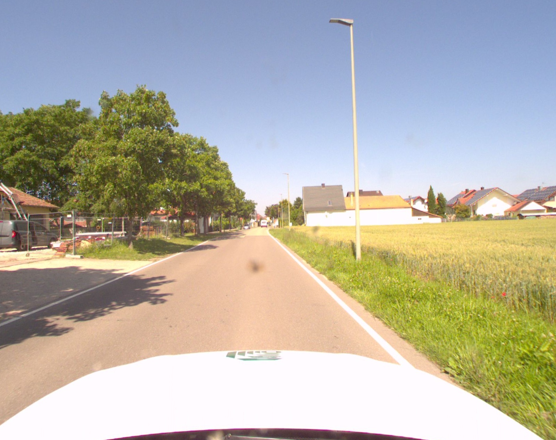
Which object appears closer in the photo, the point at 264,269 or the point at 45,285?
the point at 45,285

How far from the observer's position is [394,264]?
9612mm

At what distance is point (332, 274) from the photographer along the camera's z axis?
9097mm

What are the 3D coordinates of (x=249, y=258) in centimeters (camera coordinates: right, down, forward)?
(-126, 162, 1439)

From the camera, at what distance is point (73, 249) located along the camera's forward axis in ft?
48.1

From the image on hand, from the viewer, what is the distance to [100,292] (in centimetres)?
752

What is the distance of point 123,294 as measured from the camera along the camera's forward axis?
7.31 m

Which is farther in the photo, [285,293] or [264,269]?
[264,269]

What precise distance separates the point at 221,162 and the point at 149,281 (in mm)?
37012

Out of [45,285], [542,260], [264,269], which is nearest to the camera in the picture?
[542,260]

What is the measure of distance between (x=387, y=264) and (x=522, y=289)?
443 cm

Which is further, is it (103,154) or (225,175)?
(225,175)

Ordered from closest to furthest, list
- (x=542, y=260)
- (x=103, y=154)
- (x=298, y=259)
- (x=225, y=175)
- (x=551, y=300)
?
(x=551, y=300), (x=542, y=260), (x=298, y=259), (x=103, y=154), (x=225, y=175)

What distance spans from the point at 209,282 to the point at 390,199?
3037 inches

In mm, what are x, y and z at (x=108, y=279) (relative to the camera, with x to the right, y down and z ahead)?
(-4958, 1705, 9417)

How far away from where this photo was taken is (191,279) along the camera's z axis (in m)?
9.27

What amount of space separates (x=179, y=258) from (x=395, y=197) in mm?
73120

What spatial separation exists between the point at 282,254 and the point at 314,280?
7.28m

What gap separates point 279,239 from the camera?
2916 cm

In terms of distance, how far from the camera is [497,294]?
20.4 feet

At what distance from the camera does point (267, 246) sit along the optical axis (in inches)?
834

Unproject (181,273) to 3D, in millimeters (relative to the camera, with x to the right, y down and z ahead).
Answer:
(-3051, 1650, 10326)

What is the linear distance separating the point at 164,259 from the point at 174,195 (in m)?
16.7
